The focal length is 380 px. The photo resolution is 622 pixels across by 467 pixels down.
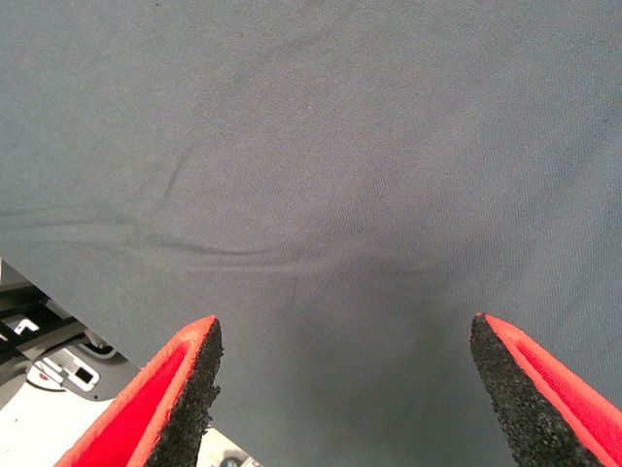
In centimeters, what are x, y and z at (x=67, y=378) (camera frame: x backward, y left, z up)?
(-84.2, 56.0, -31.5)

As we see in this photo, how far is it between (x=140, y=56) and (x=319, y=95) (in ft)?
0.257

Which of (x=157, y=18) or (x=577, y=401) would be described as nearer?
(x=577, y=401)

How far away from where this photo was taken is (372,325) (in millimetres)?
175

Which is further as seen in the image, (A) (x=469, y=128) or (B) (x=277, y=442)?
(B) (x=277, y=442)

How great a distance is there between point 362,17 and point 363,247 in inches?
3.72

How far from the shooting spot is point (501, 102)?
0.151m

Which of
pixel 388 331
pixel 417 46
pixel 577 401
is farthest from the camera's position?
pixel 388 331

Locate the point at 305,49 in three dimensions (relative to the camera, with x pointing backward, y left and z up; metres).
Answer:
(-0.153, 0.003, 0.078)

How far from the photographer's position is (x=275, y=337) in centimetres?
18.1

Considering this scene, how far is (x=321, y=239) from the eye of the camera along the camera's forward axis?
0.169m

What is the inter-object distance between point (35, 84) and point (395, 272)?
0.180 metres

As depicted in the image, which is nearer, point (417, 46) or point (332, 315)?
point (417, 46)

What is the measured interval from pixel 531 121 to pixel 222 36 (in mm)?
132

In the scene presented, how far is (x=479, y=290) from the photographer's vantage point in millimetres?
167

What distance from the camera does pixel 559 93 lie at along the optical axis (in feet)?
0.489

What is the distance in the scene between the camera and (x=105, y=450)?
0.197ft

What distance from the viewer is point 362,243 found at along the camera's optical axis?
0.167m

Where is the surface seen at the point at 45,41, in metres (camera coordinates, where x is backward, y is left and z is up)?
(-0.160, 0.116, 0.086)

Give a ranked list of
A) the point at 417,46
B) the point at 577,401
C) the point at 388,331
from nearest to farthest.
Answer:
1. the point at 577,401
2. the point at 417,46
3. the point at 388,331

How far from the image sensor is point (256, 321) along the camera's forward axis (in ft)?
0.590

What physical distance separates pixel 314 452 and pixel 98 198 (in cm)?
16.5

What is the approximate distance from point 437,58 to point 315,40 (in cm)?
5.0
